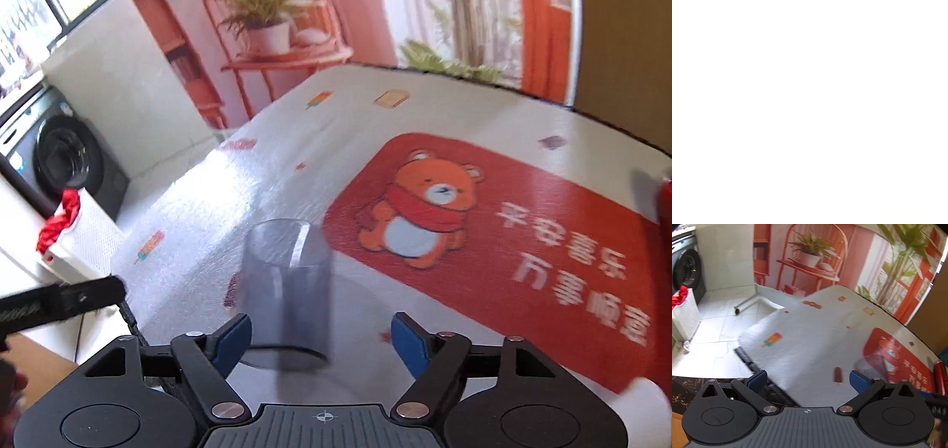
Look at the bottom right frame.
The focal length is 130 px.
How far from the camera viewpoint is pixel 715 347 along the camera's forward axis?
2.535ft

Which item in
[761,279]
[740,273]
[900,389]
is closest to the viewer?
[900,389]

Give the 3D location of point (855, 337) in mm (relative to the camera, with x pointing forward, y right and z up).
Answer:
(349, 132, 11)

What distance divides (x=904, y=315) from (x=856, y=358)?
1.931ft

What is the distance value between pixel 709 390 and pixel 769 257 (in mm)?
997

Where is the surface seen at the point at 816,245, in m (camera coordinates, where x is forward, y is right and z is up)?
(0.602, 0.047, 0.564)

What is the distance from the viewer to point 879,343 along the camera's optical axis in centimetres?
35.4

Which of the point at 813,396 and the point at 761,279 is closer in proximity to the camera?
the point at 813,396

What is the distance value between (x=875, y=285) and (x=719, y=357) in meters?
1.097

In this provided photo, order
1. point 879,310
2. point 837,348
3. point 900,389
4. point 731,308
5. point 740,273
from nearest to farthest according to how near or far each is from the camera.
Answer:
point 900,389
point 837,348
point 879,310
point 731,308
point 740,273

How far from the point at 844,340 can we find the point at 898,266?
1.815ft

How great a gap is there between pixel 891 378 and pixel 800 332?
0.271m

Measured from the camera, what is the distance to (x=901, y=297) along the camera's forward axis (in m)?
0.555

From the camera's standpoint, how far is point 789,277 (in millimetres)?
852

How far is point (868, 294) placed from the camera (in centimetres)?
66.6

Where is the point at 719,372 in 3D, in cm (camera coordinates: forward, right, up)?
(67.3, -58.3, -20.8)

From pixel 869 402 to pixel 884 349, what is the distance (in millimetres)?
331

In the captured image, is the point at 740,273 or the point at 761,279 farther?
the point at 740,273

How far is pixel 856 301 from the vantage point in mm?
492

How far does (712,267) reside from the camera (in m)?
1.027

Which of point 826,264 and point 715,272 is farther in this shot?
point 715,272

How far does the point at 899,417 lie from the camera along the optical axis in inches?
1.73

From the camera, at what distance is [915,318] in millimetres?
565
